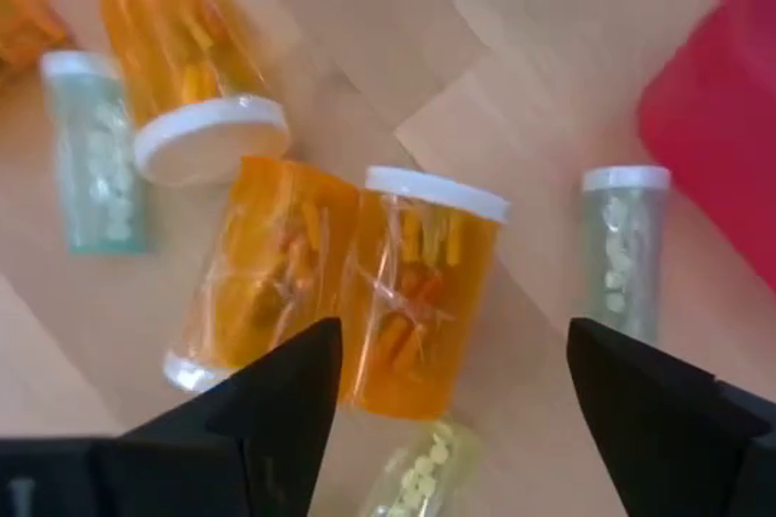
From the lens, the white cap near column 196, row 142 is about 14 cm away.
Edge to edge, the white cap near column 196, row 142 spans 5 cm.
